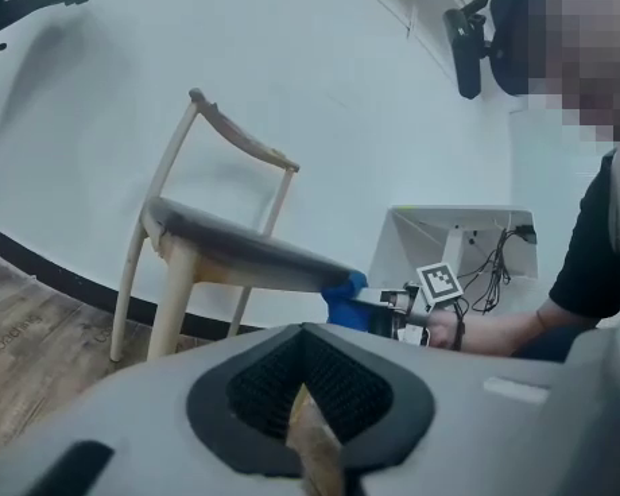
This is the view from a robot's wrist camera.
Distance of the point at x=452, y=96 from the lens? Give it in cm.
124.3 cm
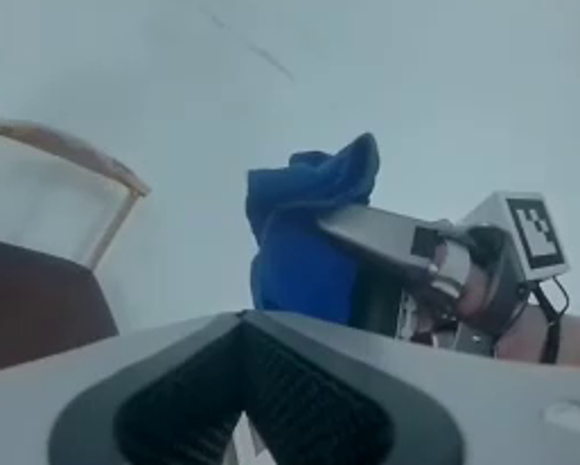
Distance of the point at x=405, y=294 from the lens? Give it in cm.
25.5 cm
